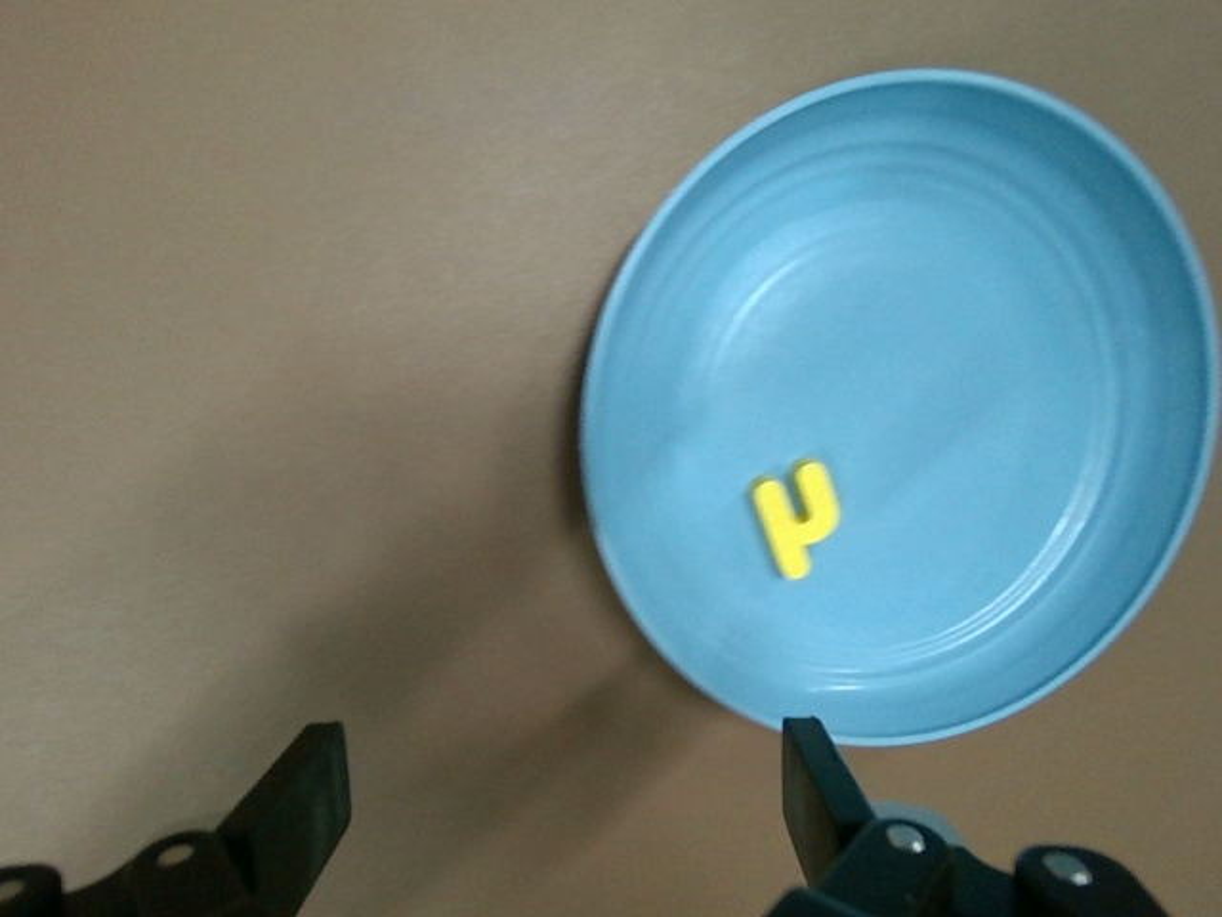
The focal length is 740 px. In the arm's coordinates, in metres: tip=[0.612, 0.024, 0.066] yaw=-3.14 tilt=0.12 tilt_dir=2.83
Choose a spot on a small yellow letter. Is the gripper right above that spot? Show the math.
Small yellow letter: pixel (793, 516)
Going straight down, the gripper lands at: (553, 618)
Error right in the image ≈ 0.075 m
Error up in the image ≈ 0.031 m
Image right, in the arm's axes = (cos(yaw), sin(yaw)) = (cos(-3.14), sin(-3.14)) = (-1.000, -0.002)
Image up, in the arm's axes = (-sin(yaw), cos(yaw)) = (0.002, -1.000)
Move = error right * image right + error up * image up = 0.075 * (-1.000, -0.002) + 0.031 * (0.002, -1.000) = (-0.075, -0.031) m
New position = tip + move = (0.612, 0.024) + (-0.075, -0.031) = (0.537, -0.007) m
Distance to move = sqrt((-0.075)^2 + (-0.031)^2) = 0.081 m
Lined up (within 0.02 m)? 0.081 >= 0.02, so no
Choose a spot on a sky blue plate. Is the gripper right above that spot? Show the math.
Sky blue plate: pixel (955, 285)
Going straight down, the gripper lands at: (553, 618)
Error right in the image ≈ 0.127 m
Error up in the image ≈ 0.102 m
Image right, in the arm's axes = (cos(yaw), sin(yaw)) = (cos(-3.14), sin(-3.14)) = (-1.000, -0.002)
Image up, in the arm's axes = (-sin(yaw), cos(yaw)) = (0.002, -1.000)
Move = error right * image right + error up * image up = 0.127 * (-1.000, -0.002) + 0.102 * (0.002, -1.000) = (-0.127, -0.102) m
New position = tip + move = (0.612, 0.024) + (-0.127, -0.102) = (0.485, -0.078) m
Distance to move = sqrt((-0.127)^2 + (-0.102)^2) = 0.163 m
Lined up (within 0.02 m)? 0.163 >= 0.02, so no
